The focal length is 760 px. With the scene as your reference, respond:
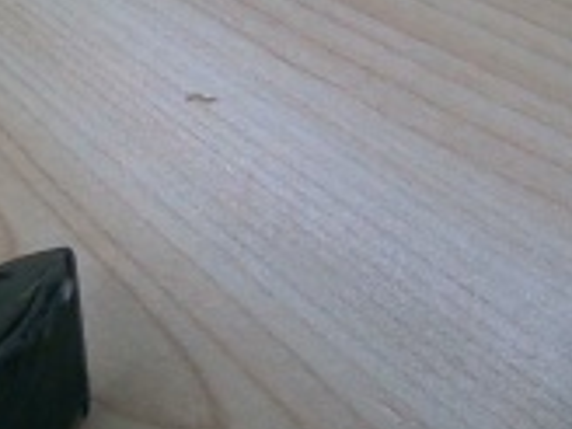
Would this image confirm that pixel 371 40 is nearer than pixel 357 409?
No

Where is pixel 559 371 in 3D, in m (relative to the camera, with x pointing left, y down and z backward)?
(-0.039, 0.022, -0.105)

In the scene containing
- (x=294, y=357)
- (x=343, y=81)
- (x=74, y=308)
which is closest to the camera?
(x=74, y=308)

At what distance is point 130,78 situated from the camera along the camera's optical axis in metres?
0.132

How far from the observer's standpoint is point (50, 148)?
4.94 inches

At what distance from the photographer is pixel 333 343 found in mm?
108

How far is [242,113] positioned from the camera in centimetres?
12.8

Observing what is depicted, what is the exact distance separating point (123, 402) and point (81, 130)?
4.7 cm

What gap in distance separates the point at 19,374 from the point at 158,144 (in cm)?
6.0

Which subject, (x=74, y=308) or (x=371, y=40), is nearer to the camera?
(x=74, y=308)

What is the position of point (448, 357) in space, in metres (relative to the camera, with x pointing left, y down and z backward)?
(-0.023, 0.020, -0.107)

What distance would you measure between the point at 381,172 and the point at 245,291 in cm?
3.0

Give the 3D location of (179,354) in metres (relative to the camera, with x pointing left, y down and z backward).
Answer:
(0.015, 0.020, -0.108)

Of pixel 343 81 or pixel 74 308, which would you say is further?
pixel 343 81

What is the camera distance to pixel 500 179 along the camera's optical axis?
0.121 m

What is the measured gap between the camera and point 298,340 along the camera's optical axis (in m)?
0.108

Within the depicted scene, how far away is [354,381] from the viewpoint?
0.105 metres

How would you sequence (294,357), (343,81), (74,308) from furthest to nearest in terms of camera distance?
(343,81) → (294,357) → (74,308)

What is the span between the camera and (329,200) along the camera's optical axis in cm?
12.0

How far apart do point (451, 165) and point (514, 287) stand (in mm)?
23

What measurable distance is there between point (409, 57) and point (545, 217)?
0.123 feet

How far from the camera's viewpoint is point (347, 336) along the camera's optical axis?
0.109 meters

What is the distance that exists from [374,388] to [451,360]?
12 mm
